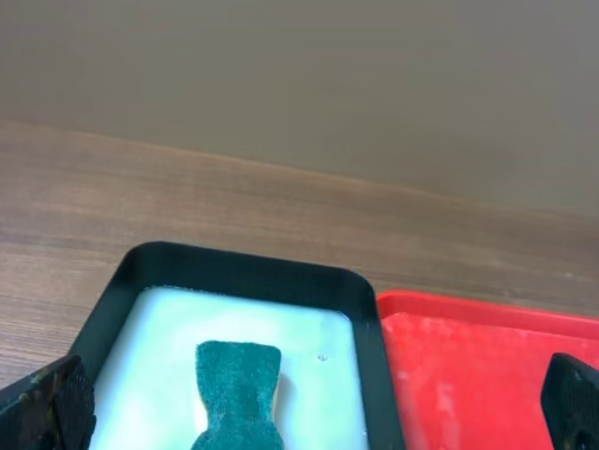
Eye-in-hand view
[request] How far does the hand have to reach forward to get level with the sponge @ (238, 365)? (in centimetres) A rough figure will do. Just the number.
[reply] 13
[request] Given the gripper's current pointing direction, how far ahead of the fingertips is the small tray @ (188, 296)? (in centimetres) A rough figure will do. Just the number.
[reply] 22
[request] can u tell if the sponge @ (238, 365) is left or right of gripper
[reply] left
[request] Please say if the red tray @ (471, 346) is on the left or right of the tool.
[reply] right
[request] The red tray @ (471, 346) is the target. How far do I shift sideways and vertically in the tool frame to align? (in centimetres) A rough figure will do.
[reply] right by 13 and down by 18
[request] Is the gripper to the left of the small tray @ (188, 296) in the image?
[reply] nope
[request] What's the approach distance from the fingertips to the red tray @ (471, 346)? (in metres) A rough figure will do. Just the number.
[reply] 0.22
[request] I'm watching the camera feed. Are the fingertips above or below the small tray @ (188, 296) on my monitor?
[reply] below
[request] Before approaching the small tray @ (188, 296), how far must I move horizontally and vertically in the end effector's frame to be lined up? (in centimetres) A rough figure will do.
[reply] left by 10 and down by 14
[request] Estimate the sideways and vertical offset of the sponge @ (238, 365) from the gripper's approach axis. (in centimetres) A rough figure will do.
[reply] left by 5 and down by 13
